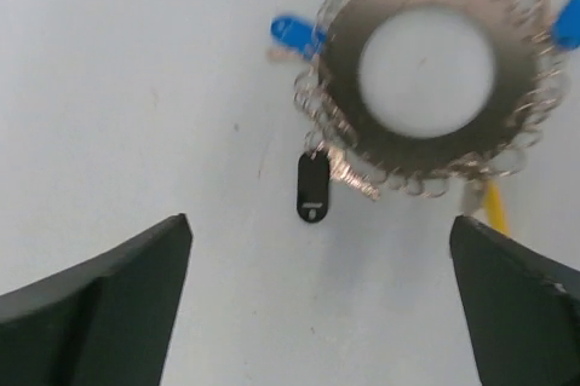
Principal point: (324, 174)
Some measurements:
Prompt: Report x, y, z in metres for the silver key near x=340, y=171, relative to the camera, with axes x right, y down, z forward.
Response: (0.011, -0.002, 0.327)

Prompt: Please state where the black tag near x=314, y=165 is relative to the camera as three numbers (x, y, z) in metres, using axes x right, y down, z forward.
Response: (-0.007, -0.006, 0.321)

